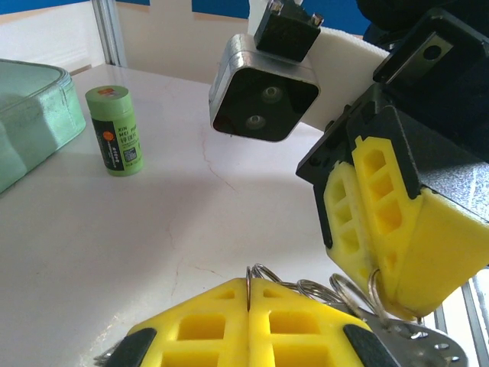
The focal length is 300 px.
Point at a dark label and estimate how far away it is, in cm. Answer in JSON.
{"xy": [105, 134], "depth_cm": 36.0}
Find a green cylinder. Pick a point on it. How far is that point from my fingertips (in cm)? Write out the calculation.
Where the fingertips would meet: pixel (249, 295), depth ≈ 9.4 cm
Green cylinder: pixel (109, 102), depth ≈ 33.9 cm
Ahead = object depth − fingertip depth = 33.9 − 9.4 = 24.5 cm
Right of the fingertips ≈ -15.5 cm
Down from the fingertips ≈ -12.6 cm
Distance = √(ahead² + right² + down²) = √(24.5² + (-15.5)² + (-12.6)²) = 31.6 cm
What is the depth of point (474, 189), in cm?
10.1
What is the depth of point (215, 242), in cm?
32.3
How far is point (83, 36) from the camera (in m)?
0.720
